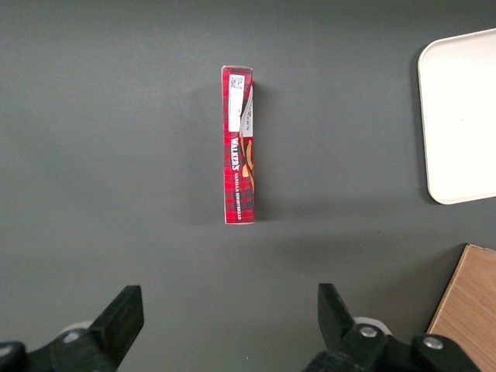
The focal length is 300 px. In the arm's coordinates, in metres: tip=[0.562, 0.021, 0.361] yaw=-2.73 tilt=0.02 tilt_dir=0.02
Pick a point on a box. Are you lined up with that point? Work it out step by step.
Box: at (236, 77)
Going straight down, the gripper lands at: (243, 196)
Offset right in the picture: about -0.006 m
Offset up in the picture: about 0.161 m
Picture right, in the arm's axes = (cos(yaw), sin(yaw)) = (cos(-2.73), sin(-2.73)) = (-0.916, -0.400)
Picture up, in the arm's axes = (-sin(yaw), cos(yaw)) = (0.400, -0.916)
Move = offset right * picture right + offset up * picture up = -0.006 * (-0.916, -0.400) + 0.161 * (0.400, -0.916) = (0.070, -0.145) m
Target = tip + move = (0.562, 0.021) + (0.070, -0.145) = (0.632, -0.124) m
Length of the move = sqrt(0.070^2 + (-0.145)^2) = 0.161 m
Lined up (within 0.02 m)? 0.161 >= 0.02, so no
